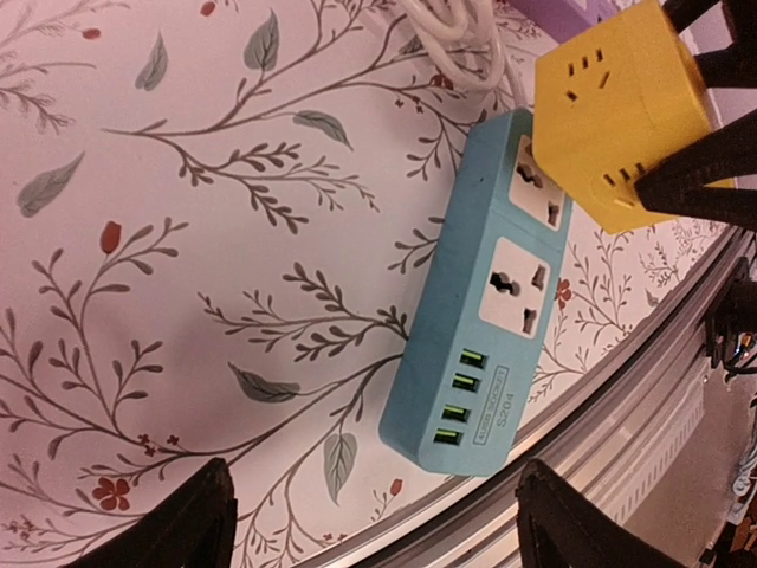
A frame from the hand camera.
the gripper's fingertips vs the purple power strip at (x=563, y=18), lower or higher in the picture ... lower
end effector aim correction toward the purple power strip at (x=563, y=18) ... 11.8 cm to the right; 15.1 cm up
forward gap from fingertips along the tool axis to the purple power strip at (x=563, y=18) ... 18.7 cm
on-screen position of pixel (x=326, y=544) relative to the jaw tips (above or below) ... below
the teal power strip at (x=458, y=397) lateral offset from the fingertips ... 3.0 cm to the right
